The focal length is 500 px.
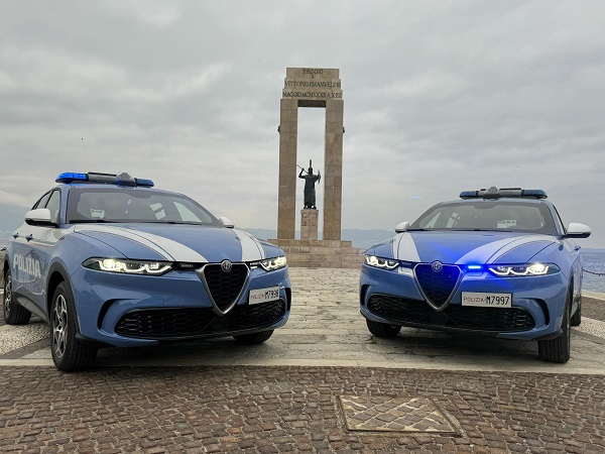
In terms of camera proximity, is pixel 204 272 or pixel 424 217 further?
pixel 424 217

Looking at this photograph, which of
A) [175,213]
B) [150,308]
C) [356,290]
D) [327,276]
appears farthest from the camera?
[327,276]

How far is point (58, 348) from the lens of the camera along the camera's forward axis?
12.7 feet

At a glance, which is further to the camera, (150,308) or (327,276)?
(327,276)

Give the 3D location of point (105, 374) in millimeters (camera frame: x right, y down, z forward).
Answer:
(-1477, 1106, 3727)

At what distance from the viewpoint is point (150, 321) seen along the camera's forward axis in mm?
3551

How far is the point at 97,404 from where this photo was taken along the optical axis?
3.10 m

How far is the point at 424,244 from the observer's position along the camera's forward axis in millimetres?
4531

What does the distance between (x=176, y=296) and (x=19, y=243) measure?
106 inches

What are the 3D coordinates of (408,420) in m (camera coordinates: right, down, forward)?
(0.62, 1.12, 2.90)

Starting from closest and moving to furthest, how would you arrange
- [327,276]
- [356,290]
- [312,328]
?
[312,328] → [356,290] → [327,276]

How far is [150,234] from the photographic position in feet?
12.4

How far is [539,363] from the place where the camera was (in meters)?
4.40

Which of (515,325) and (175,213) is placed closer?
(515,325)

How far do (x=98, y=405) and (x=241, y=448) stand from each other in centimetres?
112

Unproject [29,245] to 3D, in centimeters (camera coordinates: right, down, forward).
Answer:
(-265, 18, 483)

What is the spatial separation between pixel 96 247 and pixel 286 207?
74.7ft

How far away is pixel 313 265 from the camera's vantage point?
20.9 m

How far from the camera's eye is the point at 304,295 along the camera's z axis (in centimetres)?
960

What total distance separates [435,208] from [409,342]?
1691mm

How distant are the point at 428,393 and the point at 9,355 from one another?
11.7 ft

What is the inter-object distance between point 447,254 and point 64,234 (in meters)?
3.16

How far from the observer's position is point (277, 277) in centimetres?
425
